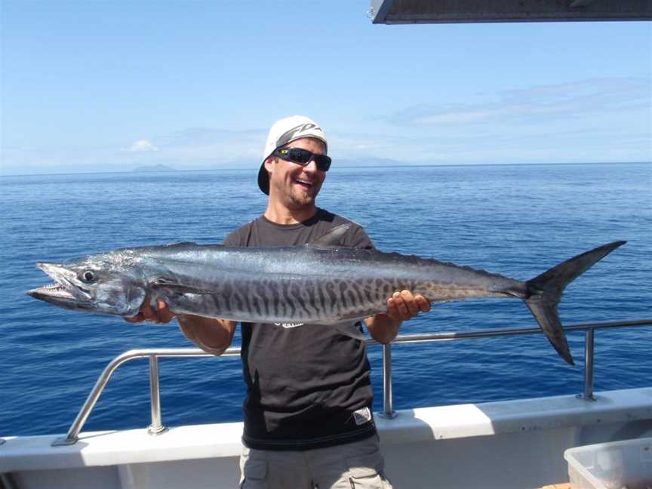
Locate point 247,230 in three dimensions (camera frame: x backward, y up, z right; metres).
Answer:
(-3.31, 0.08, -0.45)

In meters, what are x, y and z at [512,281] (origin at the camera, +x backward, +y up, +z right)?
(-3.16, -0.20, 1.01)

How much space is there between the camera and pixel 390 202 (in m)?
48.6

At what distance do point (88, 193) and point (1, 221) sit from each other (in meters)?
33.9

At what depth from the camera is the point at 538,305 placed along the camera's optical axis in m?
3.22

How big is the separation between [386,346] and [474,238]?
76.9 ft

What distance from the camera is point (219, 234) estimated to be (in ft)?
93.4

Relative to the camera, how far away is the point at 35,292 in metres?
2.77

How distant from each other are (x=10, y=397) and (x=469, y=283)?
32.1ft

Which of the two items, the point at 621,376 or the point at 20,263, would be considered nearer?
the point at 621,376

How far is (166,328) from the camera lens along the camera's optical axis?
14.7 m

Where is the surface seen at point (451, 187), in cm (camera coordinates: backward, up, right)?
(-7081, 695, 1533)

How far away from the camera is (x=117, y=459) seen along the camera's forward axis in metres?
3.96

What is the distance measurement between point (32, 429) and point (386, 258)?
8067 millimetres

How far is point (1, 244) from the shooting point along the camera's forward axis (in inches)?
1029

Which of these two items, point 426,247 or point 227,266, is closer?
point 227,266

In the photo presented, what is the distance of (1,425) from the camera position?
913cm

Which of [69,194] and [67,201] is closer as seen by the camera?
[67,201]

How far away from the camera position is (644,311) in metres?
14.3

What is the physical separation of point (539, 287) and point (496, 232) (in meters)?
26.3

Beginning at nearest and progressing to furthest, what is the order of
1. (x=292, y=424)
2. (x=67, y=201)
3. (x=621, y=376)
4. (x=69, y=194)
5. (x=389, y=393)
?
(x=292, y=424) → (x=389, y=393) → (x=621, y=376) → (x=67, y=201) → (x=69, y=194)

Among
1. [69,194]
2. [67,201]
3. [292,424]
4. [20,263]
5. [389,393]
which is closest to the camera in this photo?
[292,424]

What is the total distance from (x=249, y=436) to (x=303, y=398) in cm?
39
